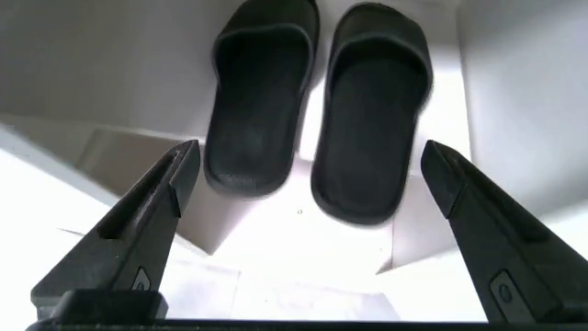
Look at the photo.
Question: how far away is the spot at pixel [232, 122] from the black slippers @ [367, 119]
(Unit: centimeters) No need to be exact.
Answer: Looks like 10 centimeters.

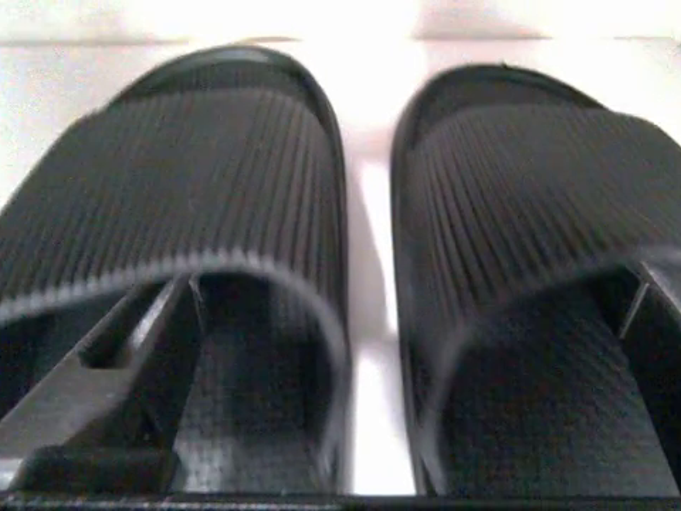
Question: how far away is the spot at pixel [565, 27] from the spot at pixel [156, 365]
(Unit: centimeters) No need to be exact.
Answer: Looks like 22 centimeters.

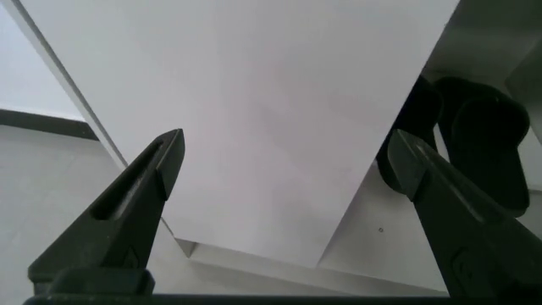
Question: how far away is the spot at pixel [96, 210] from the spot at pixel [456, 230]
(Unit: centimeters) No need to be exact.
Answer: Looks like 10 centimeters.

